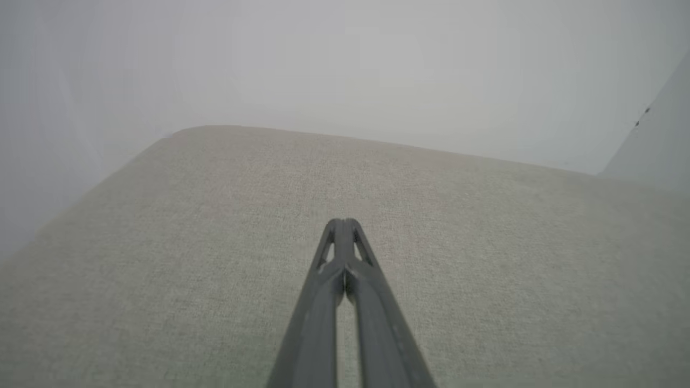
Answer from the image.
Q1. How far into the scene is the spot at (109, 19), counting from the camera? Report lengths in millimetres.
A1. Estimated at 504 mm.

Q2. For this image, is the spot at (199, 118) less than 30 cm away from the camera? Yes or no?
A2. no

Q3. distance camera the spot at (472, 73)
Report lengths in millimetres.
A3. Its depth is about 563 mm.

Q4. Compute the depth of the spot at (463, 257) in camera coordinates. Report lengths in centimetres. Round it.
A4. Roughly 24 cm.

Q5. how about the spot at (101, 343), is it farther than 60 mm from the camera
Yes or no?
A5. yes

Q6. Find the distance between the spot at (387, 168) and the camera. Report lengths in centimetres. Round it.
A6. I'd say 38 cm.

